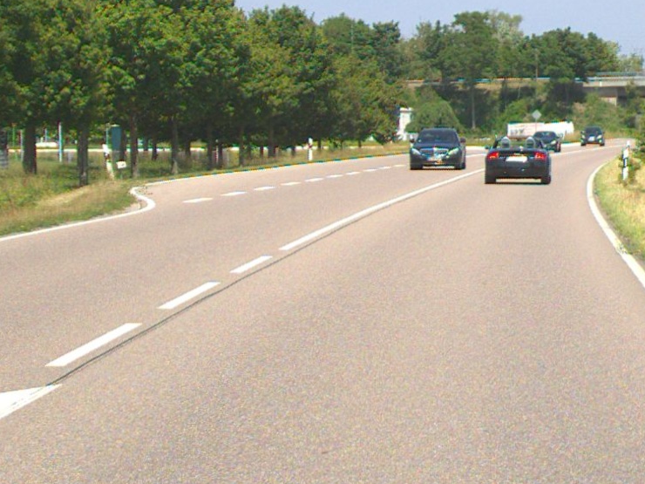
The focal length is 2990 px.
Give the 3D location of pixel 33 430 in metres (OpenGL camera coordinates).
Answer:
(-1.42, -0.92, -14.85)

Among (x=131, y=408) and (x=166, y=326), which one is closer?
(x=131, y=408)

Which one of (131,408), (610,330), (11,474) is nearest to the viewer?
(11,474)

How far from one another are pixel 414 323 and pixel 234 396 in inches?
241

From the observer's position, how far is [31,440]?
47.5 ft

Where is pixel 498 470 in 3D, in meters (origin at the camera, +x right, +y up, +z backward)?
(0.78, -1.01, -13.28)

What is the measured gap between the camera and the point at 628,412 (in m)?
16.0

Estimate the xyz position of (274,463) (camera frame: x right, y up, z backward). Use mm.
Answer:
(-215, -996, -13564)

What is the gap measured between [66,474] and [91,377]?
195 inches

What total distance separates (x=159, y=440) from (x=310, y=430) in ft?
2.74

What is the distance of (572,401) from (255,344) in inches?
176

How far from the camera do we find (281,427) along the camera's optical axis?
1503 cm

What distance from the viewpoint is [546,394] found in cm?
1699

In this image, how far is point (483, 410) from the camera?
16122 mm

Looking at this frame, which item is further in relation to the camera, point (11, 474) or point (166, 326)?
point (166, 326)

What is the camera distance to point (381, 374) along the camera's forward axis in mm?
18253

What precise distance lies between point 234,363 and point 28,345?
2000mm

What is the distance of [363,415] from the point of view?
15684mm

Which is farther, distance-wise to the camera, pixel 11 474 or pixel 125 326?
pixel 125 326

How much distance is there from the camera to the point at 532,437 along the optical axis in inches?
577

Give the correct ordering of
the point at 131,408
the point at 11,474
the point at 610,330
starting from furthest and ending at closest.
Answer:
the point at 610,330
the point at 131,408
the point at 11,474

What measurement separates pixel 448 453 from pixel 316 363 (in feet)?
16.5

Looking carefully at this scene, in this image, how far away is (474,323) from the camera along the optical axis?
22.8 metres
